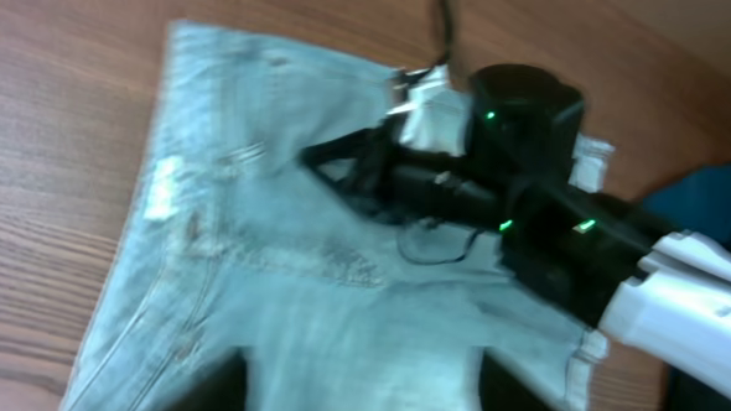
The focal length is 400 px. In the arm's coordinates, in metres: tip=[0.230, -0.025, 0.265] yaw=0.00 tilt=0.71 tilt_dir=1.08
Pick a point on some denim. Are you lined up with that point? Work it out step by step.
Denim: at (254, 268)
Where the gripper would land, going straight down: (244, 307)
Offset right in the image: about 0.007 m
Offset up in the image: about 0.035 m
Image right, in the arm's axes = (cos(yaw), sin(yaw)) = (cos(0.00), sin(0.00)) = (1.000, 0.000)
Image up, in the arm's axes = (-sin(yaw), cos(yaw)) = (0.000, 1.000)
Move = offset right * image right + offset up * image up = 0.007 * (1.000, 0.000) + 0.035 * (0.000, 1.000) = (0.007, 0.035) m
Target = tip + move = (0.230, -0.025) + (0.007, 0.035) = (0.237, 0.010) m
Distance to move = sqrt(0.007^2 + 0.035^2) = 0.036 m
Lined up (within 0.02 m)? 0.036 >= 0.02, so no
